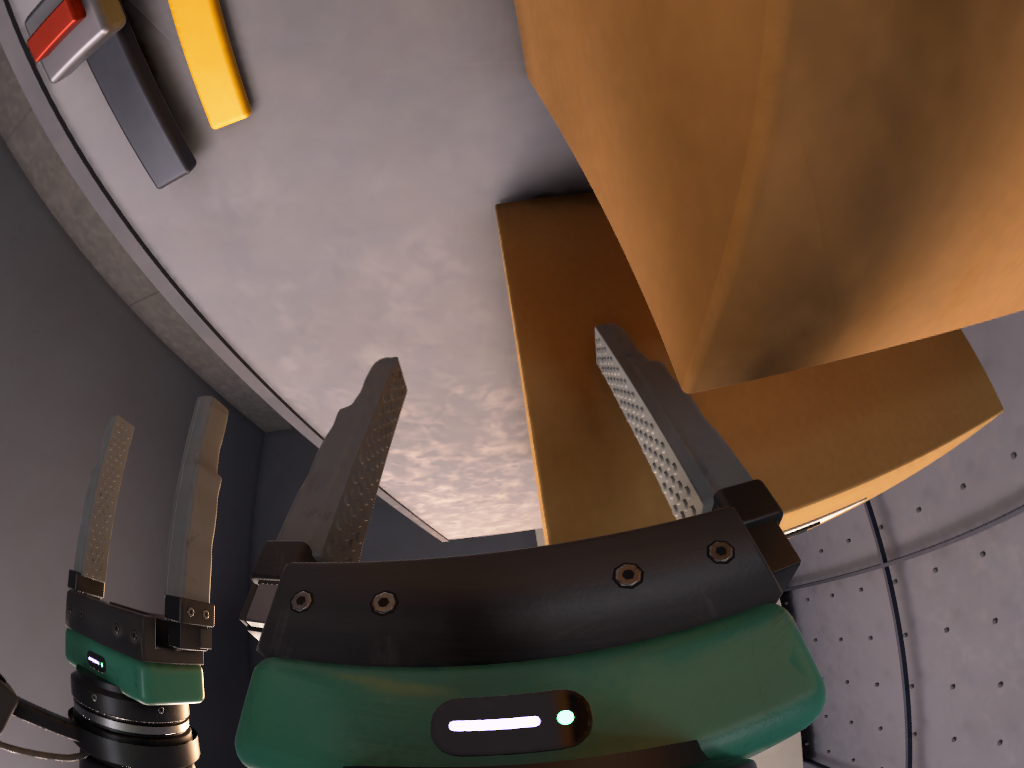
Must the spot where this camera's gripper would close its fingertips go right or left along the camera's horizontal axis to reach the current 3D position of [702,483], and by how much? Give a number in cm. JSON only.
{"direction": "right", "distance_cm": 4.7}

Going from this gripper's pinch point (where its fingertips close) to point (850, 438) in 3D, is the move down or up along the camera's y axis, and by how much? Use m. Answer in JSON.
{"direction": "down", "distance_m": 0.038}

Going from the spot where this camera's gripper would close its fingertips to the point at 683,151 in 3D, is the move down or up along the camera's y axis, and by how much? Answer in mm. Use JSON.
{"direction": "up", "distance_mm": 24}

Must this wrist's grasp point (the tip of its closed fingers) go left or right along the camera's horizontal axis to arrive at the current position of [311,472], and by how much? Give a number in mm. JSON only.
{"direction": "left", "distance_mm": 50}

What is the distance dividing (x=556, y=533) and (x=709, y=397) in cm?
9.5

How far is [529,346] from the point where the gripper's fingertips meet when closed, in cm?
3.8

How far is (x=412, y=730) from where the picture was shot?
0.04m

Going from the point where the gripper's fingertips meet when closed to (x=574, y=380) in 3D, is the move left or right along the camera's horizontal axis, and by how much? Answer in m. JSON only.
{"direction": "right", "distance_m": 0.035}

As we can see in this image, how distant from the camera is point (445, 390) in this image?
474 mm

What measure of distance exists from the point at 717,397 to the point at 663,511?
0.205 feet

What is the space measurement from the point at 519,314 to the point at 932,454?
277 mm

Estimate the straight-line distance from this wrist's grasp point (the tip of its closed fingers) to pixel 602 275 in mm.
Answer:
96

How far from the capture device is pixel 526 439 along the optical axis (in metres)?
0.62

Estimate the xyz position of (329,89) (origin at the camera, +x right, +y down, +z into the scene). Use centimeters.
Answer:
(-10.8, -17.4, 18.2)

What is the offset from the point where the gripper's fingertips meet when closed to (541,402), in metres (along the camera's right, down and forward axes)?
(0.019, 0.019, 0.017)

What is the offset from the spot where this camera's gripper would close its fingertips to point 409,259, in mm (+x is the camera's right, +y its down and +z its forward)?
(-75, -88, 139)

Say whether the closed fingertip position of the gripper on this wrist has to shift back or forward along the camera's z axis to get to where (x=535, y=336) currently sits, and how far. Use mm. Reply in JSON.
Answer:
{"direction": "forward", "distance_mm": 38}

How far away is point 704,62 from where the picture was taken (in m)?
0.04

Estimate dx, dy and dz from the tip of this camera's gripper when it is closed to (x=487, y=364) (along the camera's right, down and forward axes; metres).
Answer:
(-0.021, -0.011, 0.273)

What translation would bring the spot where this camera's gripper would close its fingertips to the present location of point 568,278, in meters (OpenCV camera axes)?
(0.038, -0.049, 0.058)
